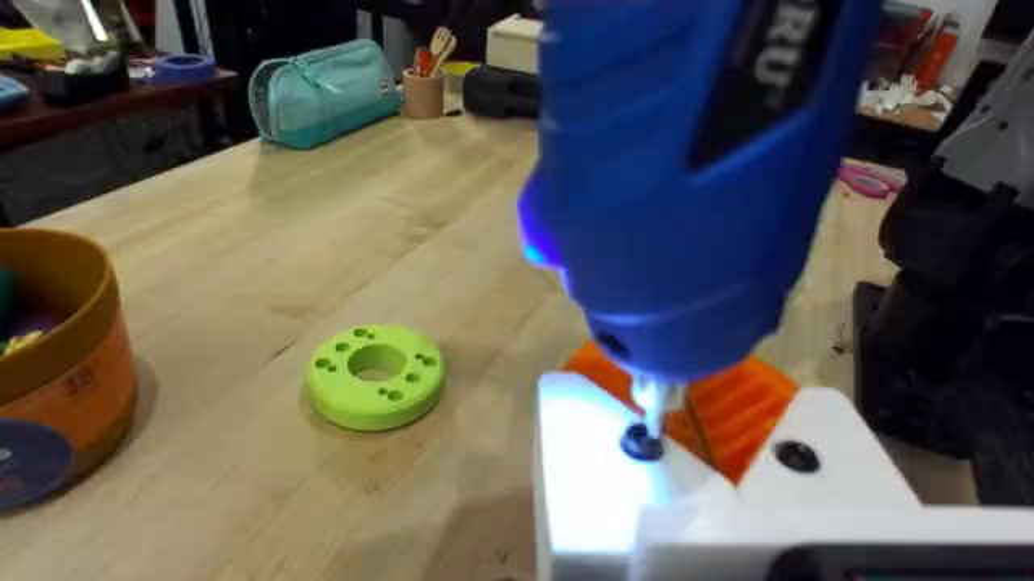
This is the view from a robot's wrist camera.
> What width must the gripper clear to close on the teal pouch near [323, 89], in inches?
That'd be about 4.5 in.
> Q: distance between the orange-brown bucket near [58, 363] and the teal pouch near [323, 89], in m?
~0.530 m
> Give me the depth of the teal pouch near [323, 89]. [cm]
About 72.5 cm.
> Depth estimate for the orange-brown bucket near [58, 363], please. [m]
0.280 m from the camera.
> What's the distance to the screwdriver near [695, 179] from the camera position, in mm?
About 95 mm.
